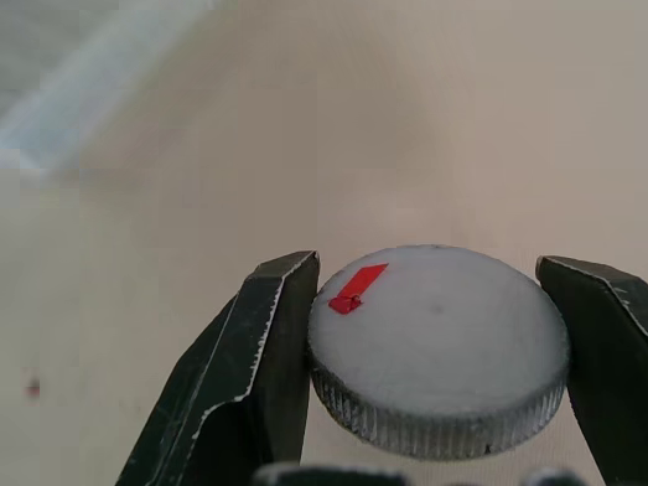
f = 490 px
Question: Jaw opening for the lid (cm)? Reply in plain English.
Answer: The physical width of the lid comes out to 4 cm.

